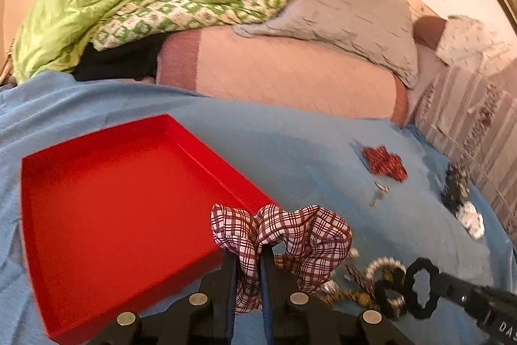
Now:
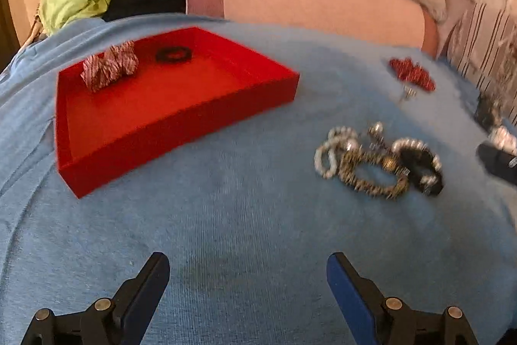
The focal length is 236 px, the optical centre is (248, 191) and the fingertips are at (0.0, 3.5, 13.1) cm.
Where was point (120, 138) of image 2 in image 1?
[105, 312]
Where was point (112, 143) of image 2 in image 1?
[97, 316]
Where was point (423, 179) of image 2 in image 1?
[394, 302]
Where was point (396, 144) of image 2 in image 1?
[369, 271]
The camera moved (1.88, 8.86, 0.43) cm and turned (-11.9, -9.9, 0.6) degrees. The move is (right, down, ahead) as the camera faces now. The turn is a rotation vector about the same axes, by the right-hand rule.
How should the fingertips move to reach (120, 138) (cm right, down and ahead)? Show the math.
In image 1: (105, 312)
Lens distortion: too large to triangulate
Depth by eye ≈ 14.7 cm
Right of the camera ≈ -9.1 cm
Down from the camera ≈ -3.8 cm
Offset = (right, down, depth) − fingertips = (-9.1, -3.8, 14.7) − (0.0, 3.5, 13.1) = (-9.1, -7.3, 1.6) cm
Between the fingers? no
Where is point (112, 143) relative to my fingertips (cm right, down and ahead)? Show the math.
In image 1: (97, 316)
Lens distortion: too large to triangulate
Depth by eye ≈ 14.4 cm
Right of the camera ≈ -9.6 cm
Down from the camera ≈ -3.4 cm
Offset = (right, down, depth) − fingertips = (-9.6, -3.4, 14.4) − (0.0, 3.5, 13.1) = (-9.6, -6.9, 1.3) cm
Between the fingers? no
